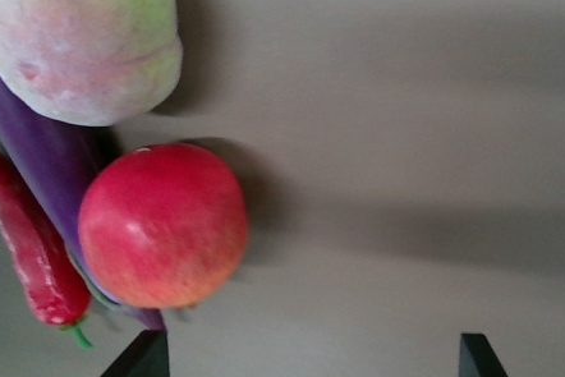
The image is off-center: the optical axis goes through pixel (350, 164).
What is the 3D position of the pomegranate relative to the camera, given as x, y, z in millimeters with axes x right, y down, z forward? (-81, 26, 211)
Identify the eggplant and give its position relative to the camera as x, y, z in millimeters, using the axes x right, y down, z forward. (-157, -25, 230)
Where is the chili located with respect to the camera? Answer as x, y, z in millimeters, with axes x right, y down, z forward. (-192, 36, 281)
